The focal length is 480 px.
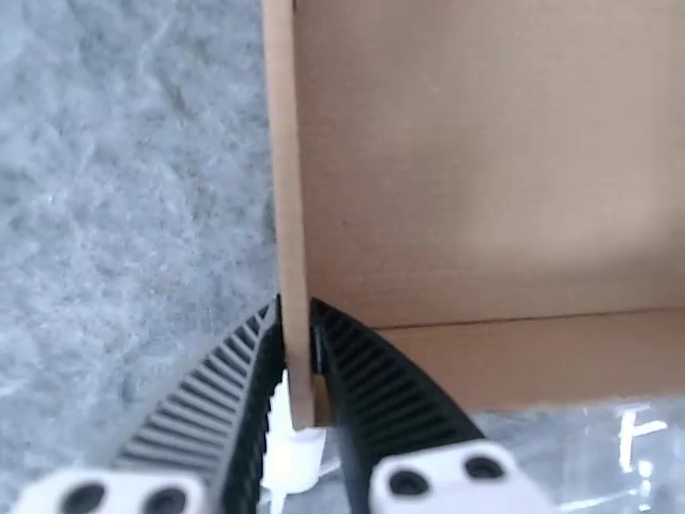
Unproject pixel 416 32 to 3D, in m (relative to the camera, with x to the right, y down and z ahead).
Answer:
(0.022, -0.068, 0.144)

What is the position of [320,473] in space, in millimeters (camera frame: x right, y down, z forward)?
(-7, 71, 161)

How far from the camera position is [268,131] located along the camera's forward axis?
132 mm

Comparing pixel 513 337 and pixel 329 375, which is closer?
pixel 329 375

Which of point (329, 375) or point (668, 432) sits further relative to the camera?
point (668, 432)

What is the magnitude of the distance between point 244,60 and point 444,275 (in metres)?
0.09

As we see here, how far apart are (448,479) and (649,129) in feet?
0.48

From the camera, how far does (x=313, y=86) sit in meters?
0.14

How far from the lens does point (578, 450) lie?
17.3 cm

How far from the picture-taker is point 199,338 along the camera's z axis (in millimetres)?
144

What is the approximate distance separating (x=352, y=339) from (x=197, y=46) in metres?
0.08

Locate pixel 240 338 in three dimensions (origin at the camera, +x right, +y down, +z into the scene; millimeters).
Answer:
(-24, 18, 114)

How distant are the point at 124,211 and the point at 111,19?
4.8 cm

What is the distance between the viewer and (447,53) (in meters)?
0.15

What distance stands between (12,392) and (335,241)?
0.353 ft

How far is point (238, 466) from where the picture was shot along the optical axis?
8.5 centimetres

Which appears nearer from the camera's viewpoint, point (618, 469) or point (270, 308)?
point (270, 308)

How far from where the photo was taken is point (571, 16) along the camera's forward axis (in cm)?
15.1

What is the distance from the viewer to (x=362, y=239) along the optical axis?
14.9cm

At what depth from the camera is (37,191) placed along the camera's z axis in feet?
0.43

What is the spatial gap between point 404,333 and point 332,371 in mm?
54
